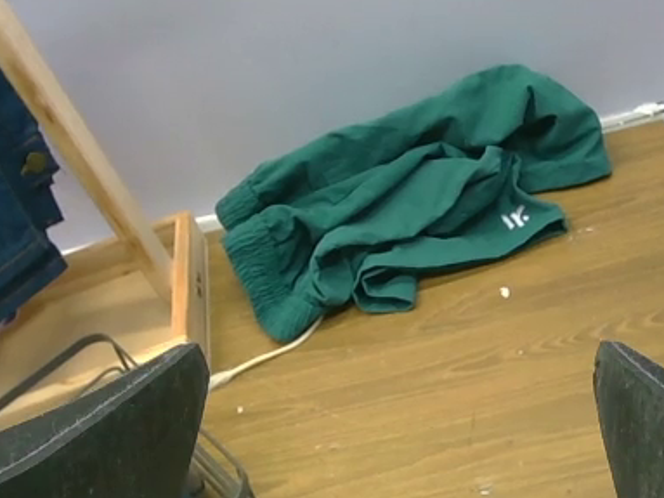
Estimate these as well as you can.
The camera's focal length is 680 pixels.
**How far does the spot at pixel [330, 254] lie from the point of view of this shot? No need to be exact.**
66 cm.

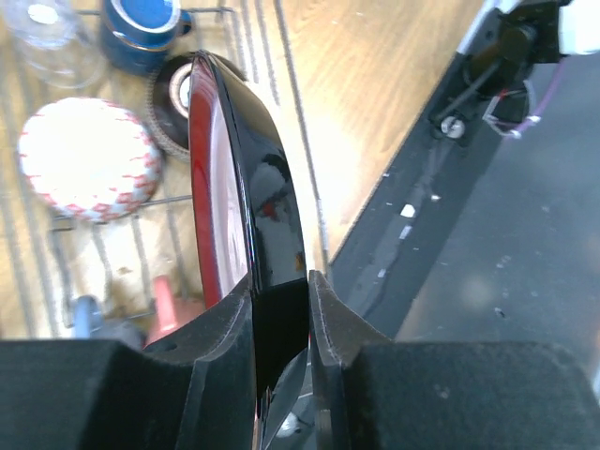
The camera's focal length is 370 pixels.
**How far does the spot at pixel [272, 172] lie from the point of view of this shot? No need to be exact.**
12 cm.

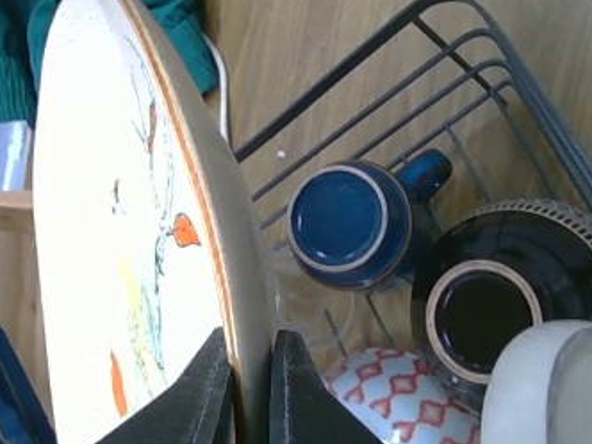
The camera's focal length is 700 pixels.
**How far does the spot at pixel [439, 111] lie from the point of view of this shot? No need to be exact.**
41 cm.

